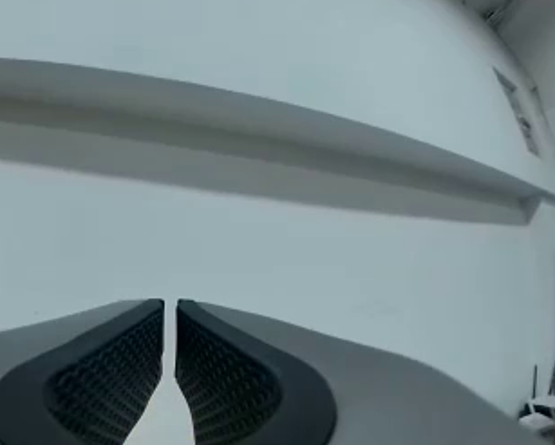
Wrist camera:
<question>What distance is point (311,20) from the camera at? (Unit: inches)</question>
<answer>About 26.5 inches from the camera.</answer>
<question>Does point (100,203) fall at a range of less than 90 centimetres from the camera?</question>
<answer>Yes</answer>
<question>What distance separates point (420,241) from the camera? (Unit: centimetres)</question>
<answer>The camera is 92.3 centimetres from point (420,241).</answer>
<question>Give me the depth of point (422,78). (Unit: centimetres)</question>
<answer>Approximately 87.4 centimetres.</answer>
